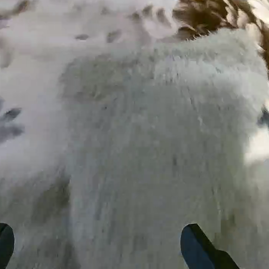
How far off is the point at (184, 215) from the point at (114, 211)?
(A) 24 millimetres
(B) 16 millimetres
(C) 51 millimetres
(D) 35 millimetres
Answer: D
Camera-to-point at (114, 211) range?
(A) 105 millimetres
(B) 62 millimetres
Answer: A
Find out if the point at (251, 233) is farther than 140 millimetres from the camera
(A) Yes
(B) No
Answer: B
